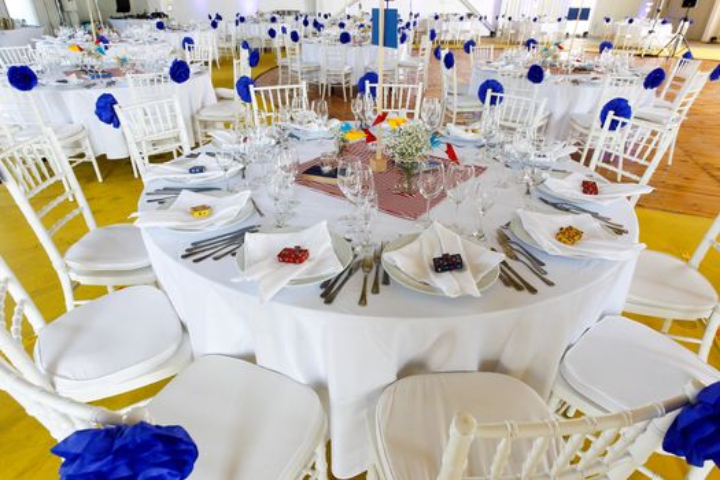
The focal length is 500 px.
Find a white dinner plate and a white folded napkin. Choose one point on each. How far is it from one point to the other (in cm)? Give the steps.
White dinner plate: pixel (420, 284), depth: about 120.5 cm
White folded napkin: pixel (583, 247), depth: about 132.1 cm
Gap across the image: about 45.0 cm
Depth gap = 132.1 - 120.5 = 11.6 cm
Distance = sqrt(gap across the image^2 + depth gap^2) = sqrt(45.0^2 + 11.6^2) = 46.5 cm
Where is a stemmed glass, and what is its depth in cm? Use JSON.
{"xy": [457, 187], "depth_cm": 146.3}
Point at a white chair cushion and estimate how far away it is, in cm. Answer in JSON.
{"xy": [110, 339], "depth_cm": 146.0}
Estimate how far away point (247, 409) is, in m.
1.247
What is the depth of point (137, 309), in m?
1.565
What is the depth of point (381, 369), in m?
1.235
